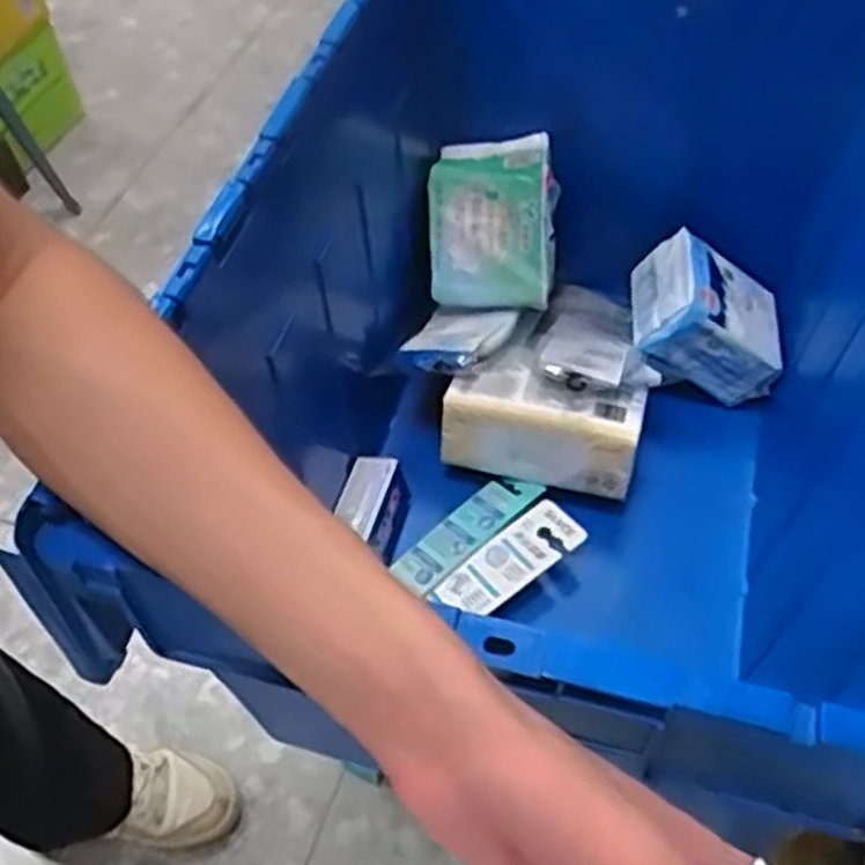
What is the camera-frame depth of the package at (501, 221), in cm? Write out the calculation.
Edge pixels: (492, 142), (492, 308)
Actual span across the line of sight ≈ 14.2 cm
Span in pixels = 308 − 142 = 166 px
Focal length ≈ 910 px
Depth = focal length × actual span ÷ span in pixels = 910 × 14.2 ÷ 166 = 77.8 cm
